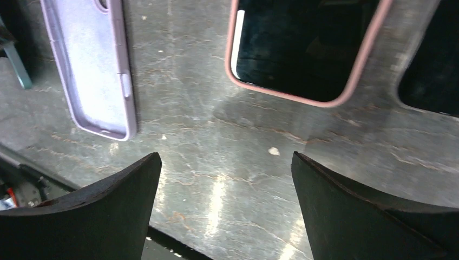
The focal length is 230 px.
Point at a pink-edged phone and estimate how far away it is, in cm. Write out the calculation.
Position in the image: (300, 40)
Endpoints: (226, 53), (368, 53)
Size in pixels = 368 - 226 = 142 px
True size ≈ 7.7 cm
Depth = focal length * true size / size in pixels = 230 * 7.7 / 142 = 12.5 cm
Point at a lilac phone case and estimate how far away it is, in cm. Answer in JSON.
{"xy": [85, 25], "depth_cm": 19.5}
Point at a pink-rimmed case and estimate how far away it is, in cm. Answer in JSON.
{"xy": [381, 11], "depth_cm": 10.9}
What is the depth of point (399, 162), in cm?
13.9
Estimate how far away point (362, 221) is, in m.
0.071
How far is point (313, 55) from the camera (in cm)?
12.6
